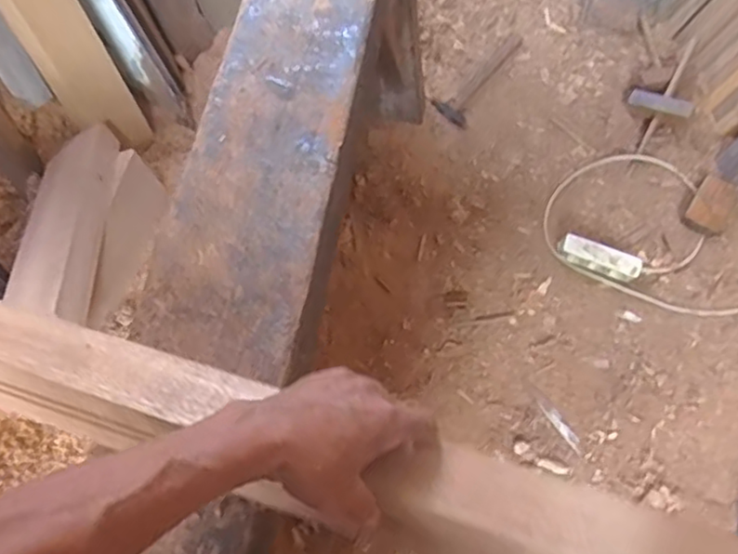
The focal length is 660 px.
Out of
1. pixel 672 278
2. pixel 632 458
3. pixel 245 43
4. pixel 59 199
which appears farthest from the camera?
pixel 672 278

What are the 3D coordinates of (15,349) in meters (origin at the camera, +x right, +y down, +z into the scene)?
(-0.296, 0.061, 0.551)

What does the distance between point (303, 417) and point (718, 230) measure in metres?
1.180

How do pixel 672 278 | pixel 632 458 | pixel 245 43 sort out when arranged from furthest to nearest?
1. pixel 672 278
2. pixel 632 458
3. pixel 245 43

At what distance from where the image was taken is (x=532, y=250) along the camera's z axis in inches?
54.09

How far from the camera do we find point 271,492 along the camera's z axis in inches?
23.13

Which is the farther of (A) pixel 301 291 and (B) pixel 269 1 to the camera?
(B) pixel 269 1

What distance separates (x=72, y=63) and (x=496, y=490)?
1.092m

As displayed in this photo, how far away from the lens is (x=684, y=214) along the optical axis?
135.3 cm

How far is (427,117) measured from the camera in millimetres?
1488

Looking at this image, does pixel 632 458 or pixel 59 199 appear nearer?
pixel 59 199

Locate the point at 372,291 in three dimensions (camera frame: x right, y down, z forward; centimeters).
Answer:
(0.7, 2.9, 134.5)

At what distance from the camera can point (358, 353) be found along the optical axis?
4.182 ft

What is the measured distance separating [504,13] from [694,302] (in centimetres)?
81.4

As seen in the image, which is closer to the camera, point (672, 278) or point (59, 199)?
point (59, 199)

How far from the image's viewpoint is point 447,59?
1566mm

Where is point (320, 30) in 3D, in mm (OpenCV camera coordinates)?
(-63, -319, 852)

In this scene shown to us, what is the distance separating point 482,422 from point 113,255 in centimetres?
71.9

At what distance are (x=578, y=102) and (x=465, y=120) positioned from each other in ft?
0.856

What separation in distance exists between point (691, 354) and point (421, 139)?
707mm

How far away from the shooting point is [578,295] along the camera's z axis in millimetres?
1314

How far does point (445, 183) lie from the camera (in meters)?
1.445

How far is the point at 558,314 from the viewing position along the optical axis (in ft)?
4.271
